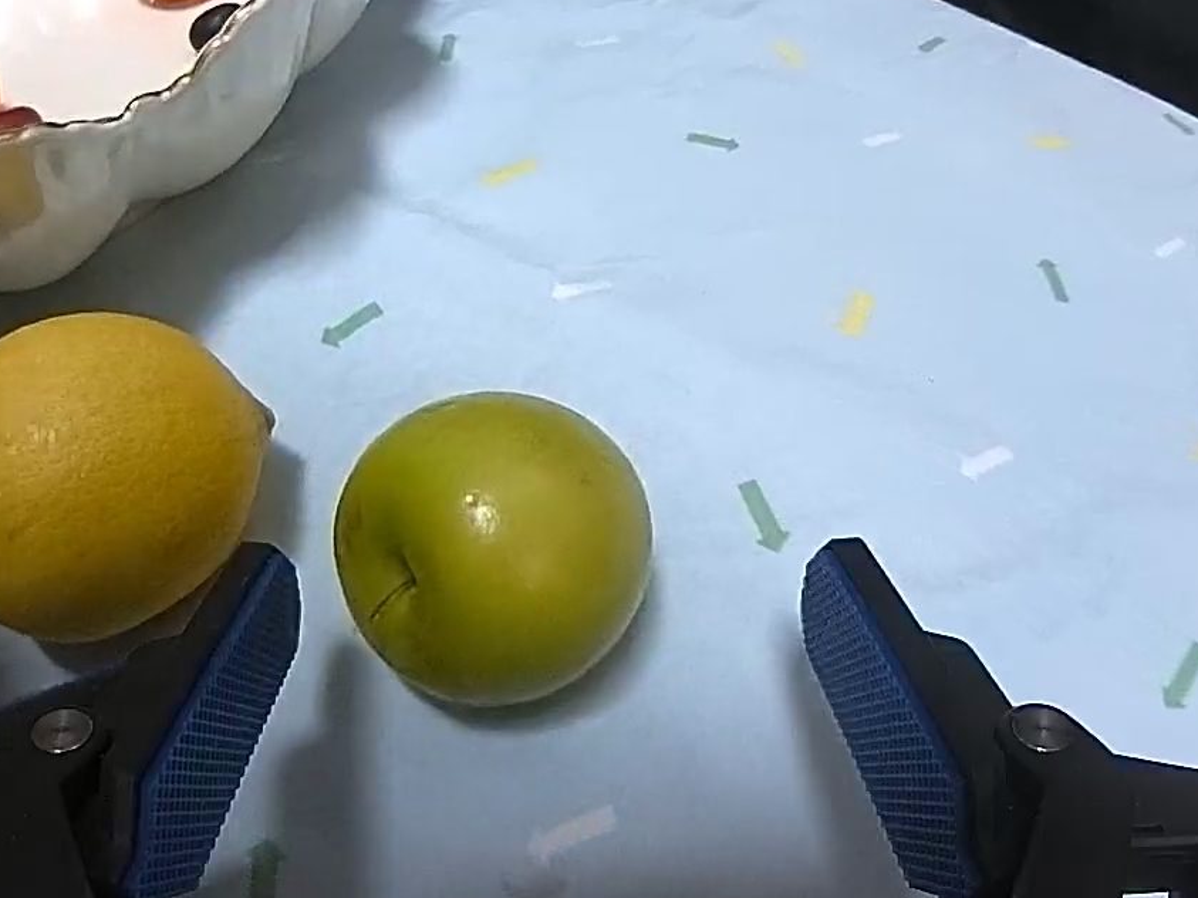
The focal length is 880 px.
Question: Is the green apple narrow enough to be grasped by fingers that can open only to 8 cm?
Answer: Yes

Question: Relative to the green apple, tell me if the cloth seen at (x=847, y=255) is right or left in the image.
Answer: right

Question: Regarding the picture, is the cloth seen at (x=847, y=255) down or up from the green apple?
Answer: up

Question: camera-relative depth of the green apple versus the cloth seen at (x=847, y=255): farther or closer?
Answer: closer

